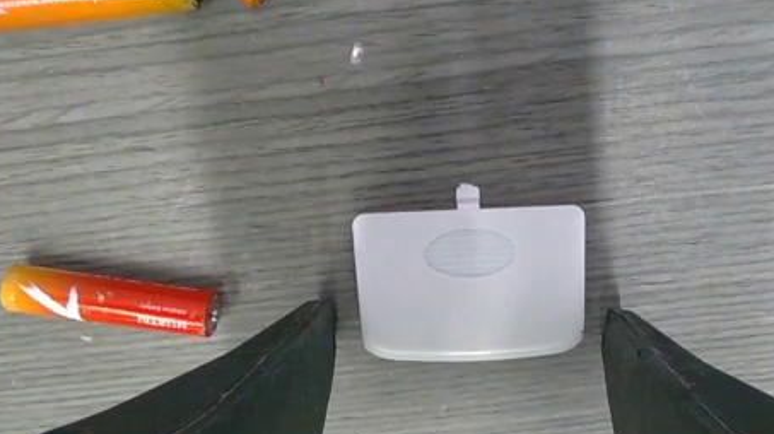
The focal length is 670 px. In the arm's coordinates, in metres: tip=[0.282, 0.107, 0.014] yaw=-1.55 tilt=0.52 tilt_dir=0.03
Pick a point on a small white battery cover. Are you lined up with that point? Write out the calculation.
Small white battery cover: pixel (474, 282)
Spot straight below the gripper: (466, 319)
Error right in the picture ≈ 0.001 m
Error up in the picture ≈ 0.010 m
Picture right, in the arm's axes = (cos(yaw), sin(yaw)) = (cos(-1.55), sin(-1.55)) = (0.021, -1.000)
Picture up, in the arm's axes = (-sin(yaw), cos(yaw)) = (1.000, 0.021)
Move = error right * picture right + error up * picture up = 0.001 * (0.021, -1.000) + 0.010 * (1.000, 0.021) = (0.010, -0.001) m
New position = tip + move = (0.282, 0.107) + (0.010, -0.001) = (0.292, 0.106) m
Distance to move = sqrt(0.010^2 + (-0.001)^2) = 0.010 m
Lined up (within 0.02 m)? 0.010 < 0.02, so yes
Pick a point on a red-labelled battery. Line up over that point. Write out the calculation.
Red-labelled battery: pixel (84, 298)
Spot straight below the gripper: (466, 319)
Error right in the picture ≈ -0.080 m
Error up in the picture ≈ 0.009 m
Picture right, in the arm's axes = (cos(yaw), sin(yaw)) = (cos(-1.55), sin(-1.55)) = (0.021, -1.000)
Picture up, in the arm's axes = (-sin(yaw), cos(yaw)) = (1.000, 0.021)
Move = error right * picture right + error up * picture up = -0.080 * (0.021, -1.000) + 0.009 * (1.000, 0.021) = (0.007, 0.080) m
New position = tip + move = (0.282, 0.107) + (0.007, 0.080) = (0.289, 0.187) m
Distance to move = sqrt(0.007^2 + 0.080^2) = 0.080 m
Lined up to begin with (within 0.02 m)? 0.080 >= 0.02, so no
